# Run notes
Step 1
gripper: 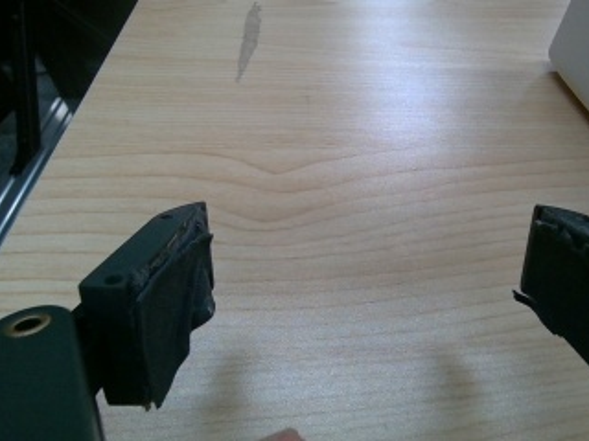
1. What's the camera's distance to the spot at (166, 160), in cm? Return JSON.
{"estimate_cm": 16.9}
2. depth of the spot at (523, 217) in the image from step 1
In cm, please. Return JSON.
{"estimate_cm": 14.7}
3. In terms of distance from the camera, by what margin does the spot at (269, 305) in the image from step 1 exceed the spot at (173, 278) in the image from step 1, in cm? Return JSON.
{"estimate_cm": 5.1}
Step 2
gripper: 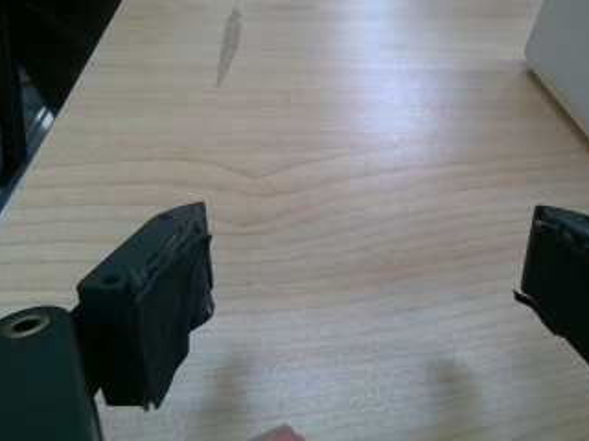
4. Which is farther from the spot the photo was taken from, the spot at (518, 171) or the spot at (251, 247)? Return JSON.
{"estimate": "spot at (518, 171)"}
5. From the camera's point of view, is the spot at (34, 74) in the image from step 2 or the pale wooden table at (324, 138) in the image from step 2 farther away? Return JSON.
{"estimate": "spot at (34, 74) in the image from step 2"}
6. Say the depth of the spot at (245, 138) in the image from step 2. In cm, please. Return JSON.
{"estimate_cm": 18.1}
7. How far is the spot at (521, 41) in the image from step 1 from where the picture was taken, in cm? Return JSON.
{"estimate_cm": 23.6}
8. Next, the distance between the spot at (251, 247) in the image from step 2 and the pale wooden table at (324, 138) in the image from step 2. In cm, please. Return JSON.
{"estimate_cm": 6.6}
